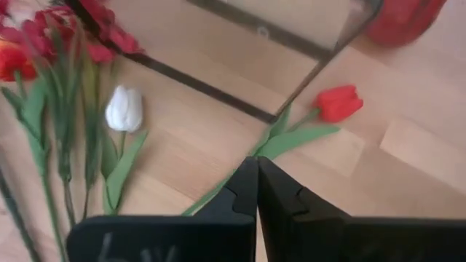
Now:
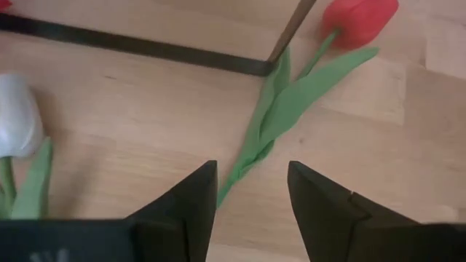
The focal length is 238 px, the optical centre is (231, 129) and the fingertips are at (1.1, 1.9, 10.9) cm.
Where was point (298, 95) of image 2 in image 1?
[284, 141]
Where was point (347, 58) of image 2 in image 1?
[320, 128]
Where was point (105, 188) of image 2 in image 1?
[162, 160]
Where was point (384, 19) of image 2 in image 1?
[351, 111]
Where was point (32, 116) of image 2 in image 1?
[141, 113]
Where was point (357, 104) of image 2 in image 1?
[323, 157]
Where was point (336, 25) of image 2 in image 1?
[319, 107]
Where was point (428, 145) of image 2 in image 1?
[362, 195]
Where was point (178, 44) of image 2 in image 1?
[223, 90]
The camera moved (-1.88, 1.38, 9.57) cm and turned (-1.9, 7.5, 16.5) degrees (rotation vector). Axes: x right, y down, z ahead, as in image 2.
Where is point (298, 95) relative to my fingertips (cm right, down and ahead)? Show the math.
Same point in image 1: (284, 141)
Lens distortion: small
Without the rotation = (284, 141) rotated by (1.9, -7.5, -16.5) degrees = (253, 122)
Parallax in x = 253 - 298 = -45 px
Pixels from centre = 253 - 231 = 22 px
Depth = (focal length * move right - pixels from centre * move ahead) / parallax = (238 * (-1.88) - 22 * 9.57) / (-45) = (-447.44 - 210.54) / (-45) = -657.98 / (-45) = 14.6 cm
Right of the camera = (x - centre x) * depth / focal length = (298 - 231) * 14.6 / 238 = 4.1 cm
Down from the camera = (y - centre y) * depth / focal length = (95 - 129) * 14.6 / 238 = -2.1 cm
From the fingertips = (right, down, depth) - fingertips = (4.1, -2.1, 14.6) - (1.1, 1.9, 10.9) = (3.0, -4.0, 3.7) cm
Between the fingers? no
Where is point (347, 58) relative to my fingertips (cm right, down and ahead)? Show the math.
Same point in image 1: (320, 128)
Lens distortion: small
Without the rotation = (320, 128) rotated by (1.9, -7.5, -16.5) degrees = (282, 100)
Parallax in x = 282 - 347 = -65 px
Pixels from centre = 282 - 231 = 51 px
Depth = (focal length * move right - pixels from centre * move ahead) / parallax = (238 * (-1.88) - 51 * 9.57) / (-65) = (-447.44 - 488.07) / (-65) = -935.51 / (-65) = 14.4 cm
Right of the camera = (x - centre x) * depth / focal length = (347 - 231) * 14.4 / 238 = 7.0 cm
Down from the camera = (y - centre y) * depth / focal length = (58 - 129) * 14.4 / 238 = -4.3 cm
From the fingertips = (right, down, depth) - fingertips = (7.0, -4.3, 14.4) - (1.1, 1.9, 10.9) = (5.9, -6.2, 3.5) cm
Between the fingers? no
